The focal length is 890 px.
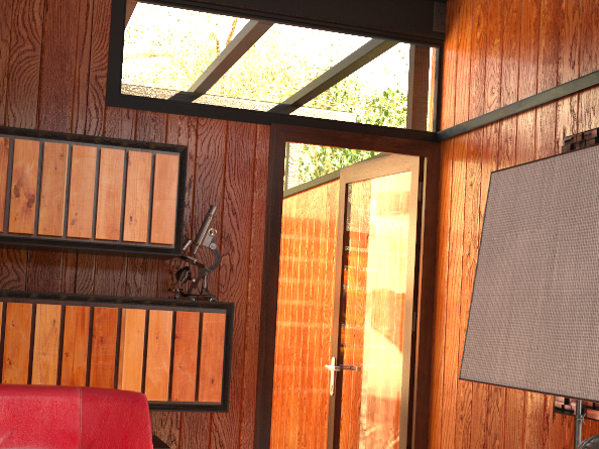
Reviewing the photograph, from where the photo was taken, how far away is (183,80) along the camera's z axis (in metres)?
3.50

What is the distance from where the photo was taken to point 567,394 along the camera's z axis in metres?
0.95

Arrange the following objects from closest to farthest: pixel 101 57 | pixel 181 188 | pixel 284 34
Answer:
pixel 181 188
pixel 101 57
pixel 284 34

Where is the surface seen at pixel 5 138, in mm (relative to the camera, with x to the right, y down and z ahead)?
(-969, -282, 2943)

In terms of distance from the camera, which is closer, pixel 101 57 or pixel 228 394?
pixel 228 394

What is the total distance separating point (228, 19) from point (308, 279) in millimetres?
2067

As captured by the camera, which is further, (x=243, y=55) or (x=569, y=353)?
(x=243, y=55)

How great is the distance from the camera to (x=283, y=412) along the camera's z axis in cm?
551

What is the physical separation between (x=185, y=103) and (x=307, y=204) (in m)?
2.01

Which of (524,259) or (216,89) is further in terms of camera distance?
(216,89)

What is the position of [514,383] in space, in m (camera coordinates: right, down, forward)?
(0.25, 0.19, 1.05)

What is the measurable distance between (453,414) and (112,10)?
2.04 meters

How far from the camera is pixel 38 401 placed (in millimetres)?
2201

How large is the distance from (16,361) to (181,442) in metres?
0.77

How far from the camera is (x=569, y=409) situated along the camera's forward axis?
2700 mm

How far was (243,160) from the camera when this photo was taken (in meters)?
3.53

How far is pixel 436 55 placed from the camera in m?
3.87

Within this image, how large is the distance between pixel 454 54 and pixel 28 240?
1.90 metres

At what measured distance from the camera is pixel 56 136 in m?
3.02

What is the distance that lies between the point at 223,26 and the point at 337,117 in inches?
23.0

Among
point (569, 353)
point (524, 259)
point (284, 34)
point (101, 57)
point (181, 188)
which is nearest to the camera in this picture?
point (569, 353)

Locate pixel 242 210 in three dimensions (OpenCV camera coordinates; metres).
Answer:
(-0.22, -0.05, 3.51)

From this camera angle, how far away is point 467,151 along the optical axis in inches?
141
